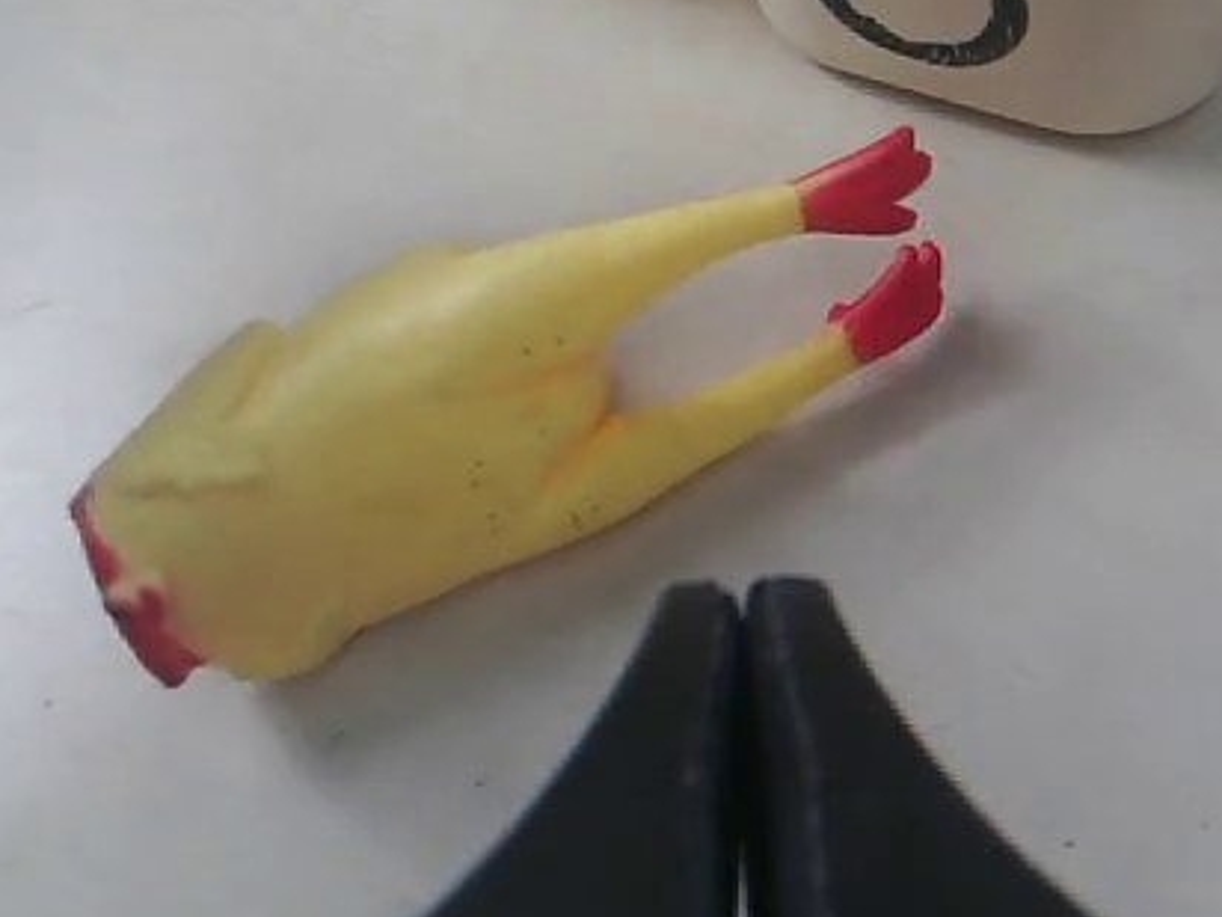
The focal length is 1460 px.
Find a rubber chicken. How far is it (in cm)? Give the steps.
Location: (354, 461)
Endpoints: (454, 249), (589, 533)
Apparent span = √((589 - 454)² + (533 - 249)²) = 314 px
Real span ≈ 8.0 cm
Distance from the camera = focal length × real span / apparent span = 1460 × 8.0 / 314 = 37.2 cm
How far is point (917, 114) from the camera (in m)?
0.456
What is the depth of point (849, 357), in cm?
38.8
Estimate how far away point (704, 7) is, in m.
0.491
